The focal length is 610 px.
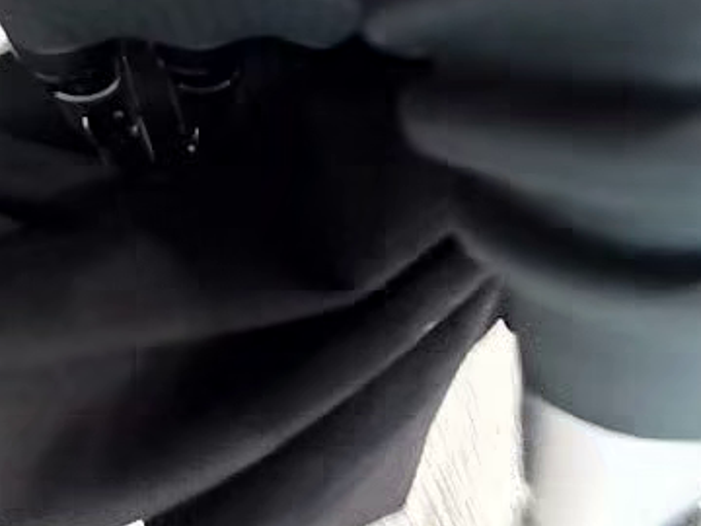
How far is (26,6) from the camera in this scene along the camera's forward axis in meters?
0.09

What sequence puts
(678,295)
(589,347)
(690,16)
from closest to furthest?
(690,16), (678,295), (589,347)

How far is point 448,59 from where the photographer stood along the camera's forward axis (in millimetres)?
69

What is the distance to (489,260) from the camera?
85mm

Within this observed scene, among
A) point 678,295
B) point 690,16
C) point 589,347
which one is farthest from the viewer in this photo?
point 589,347

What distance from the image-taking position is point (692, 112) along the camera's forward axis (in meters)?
0.06

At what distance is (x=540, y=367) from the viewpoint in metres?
0.12

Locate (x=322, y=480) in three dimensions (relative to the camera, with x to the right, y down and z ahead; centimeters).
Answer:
(-0.6, 4.8, 13.1)

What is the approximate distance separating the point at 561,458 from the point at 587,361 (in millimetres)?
41

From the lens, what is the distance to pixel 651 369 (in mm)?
112

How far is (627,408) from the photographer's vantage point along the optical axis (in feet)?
0.41

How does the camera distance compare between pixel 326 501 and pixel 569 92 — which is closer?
pixel 569 92

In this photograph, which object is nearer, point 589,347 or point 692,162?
point 692,162

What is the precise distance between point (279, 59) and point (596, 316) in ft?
0.33

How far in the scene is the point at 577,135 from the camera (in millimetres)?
64

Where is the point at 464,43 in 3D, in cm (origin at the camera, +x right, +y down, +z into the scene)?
(1.1, -2.3, 6.6)

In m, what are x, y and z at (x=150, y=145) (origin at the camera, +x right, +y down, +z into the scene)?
(-0.051, -0.030, 0.153)

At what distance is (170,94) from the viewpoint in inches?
5.16

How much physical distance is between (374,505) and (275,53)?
11.5 centimetres

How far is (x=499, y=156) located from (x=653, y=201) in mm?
16

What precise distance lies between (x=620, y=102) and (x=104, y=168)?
0.13m

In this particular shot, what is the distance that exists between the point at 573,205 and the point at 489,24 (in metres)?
0.02
